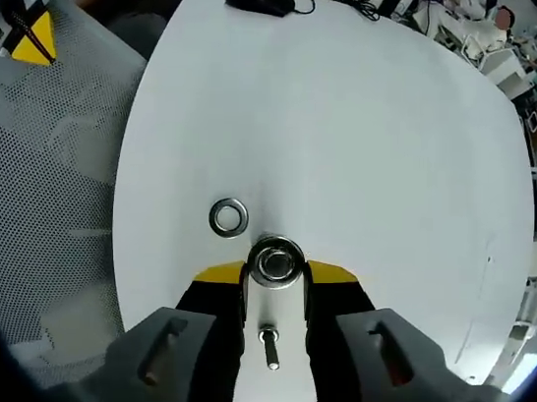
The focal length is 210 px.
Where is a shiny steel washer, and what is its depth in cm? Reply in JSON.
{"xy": [231, 202], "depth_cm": 18.8}
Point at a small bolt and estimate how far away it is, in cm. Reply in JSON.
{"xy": [268, 335], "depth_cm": 15.2}
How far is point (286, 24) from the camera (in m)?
0.245
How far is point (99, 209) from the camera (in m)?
0.185
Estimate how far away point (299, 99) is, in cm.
21.7
